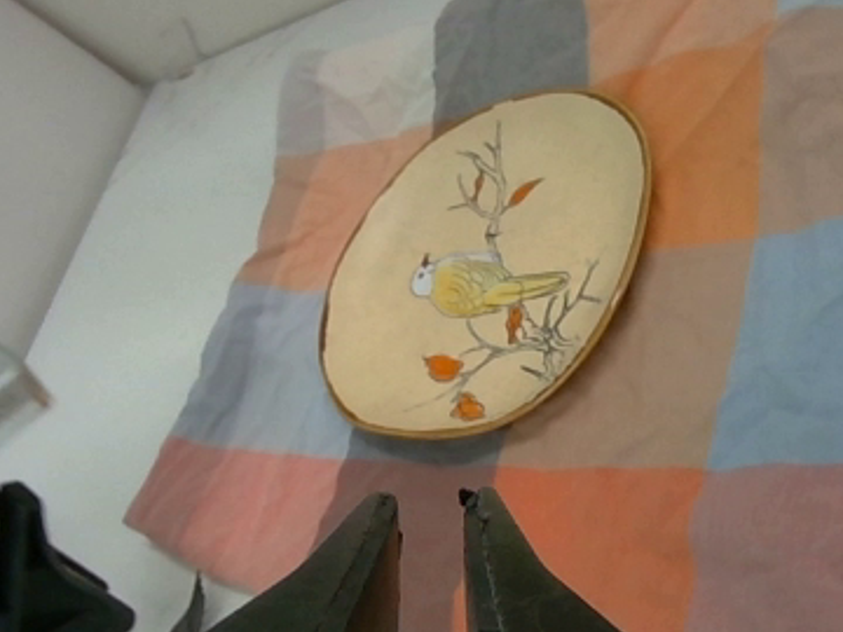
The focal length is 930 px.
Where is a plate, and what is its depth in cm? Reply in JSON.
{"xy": [483, 277], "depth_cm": 46.1}
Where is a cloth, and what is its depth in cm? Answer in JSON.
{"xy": [769, 476], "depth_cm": 31.8}
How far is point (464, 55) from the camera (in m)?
0.52
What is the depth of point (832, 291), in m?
0.33
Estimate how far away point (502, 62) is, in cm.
49.9
